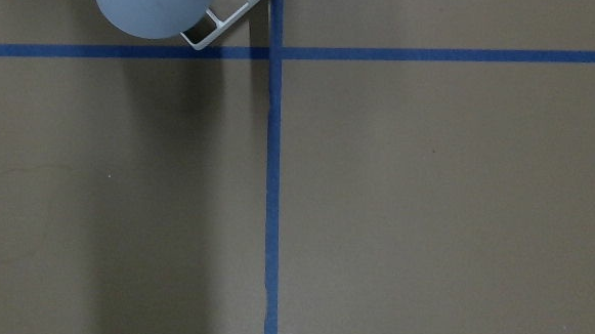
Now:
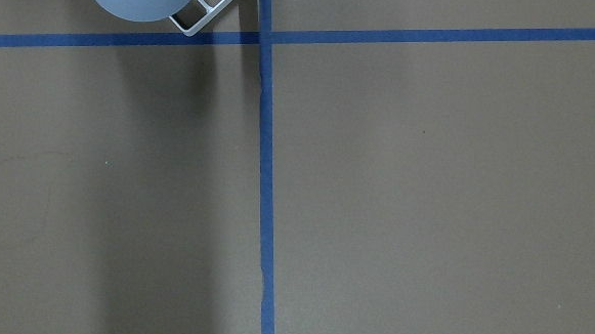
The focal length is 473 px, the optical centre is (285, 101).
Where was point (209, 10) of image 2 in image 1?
[219, 25]
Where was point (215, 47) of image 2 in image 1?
[223, 61]
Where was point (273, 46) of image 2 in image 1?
[283, 62]
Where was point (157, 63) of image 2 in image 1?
[164, 76]
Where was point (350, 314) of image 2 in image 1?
[355, 333]
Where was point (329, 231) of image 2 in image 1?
[335, 250]
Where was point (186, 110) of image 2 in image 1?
[193, 125]
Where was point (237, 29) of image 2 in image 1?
[246, 43]
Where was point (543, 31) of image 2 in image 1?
[552, 53]
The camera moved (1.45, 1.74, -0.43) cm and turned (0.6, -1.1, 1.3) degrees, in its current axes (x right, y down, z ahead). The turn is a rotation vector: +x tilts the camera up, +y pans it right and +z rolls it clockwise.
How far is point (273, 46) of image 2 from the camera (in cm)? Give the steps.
Match in image 1: (283, 62)
Lens distortion: small
Corrected for the turn = (283, 62) rotated by (-0.6, 1.1, -1.3) degrees = (291, 67)
Parallax in y = 67 - 46 = 21 px
Pixels from centre = 67 - 101 = -34 px
Depth = (focal length × move down - pixels from centre × move ahead) / parallax = (473 × 1.74 - (-34) × (-0.43)) / 21 = (823.02 - 14.62) / 21 = 808.4 / 21 = 38.5 cm
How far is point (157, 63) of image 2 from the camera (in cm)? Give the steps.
Match in image 1: (164, 76)
Lens distortion: small
Corrected for the turn = (164, 76) rotated by (-0.6, 1.1, -1.3) degrees = (173, 84)
Parallax in y = 84 - 63 = 21 px
Pixels from centre = 84 - 101 = -17 px
Depth = (focal length × move down - pixels from centre × move ahead) / parallax = (473 × 1.74 - (-17) × (-0.43)) / 21 = (823.02 - 7.31) / 21 = 815.71 / 21 = 38.8 cm
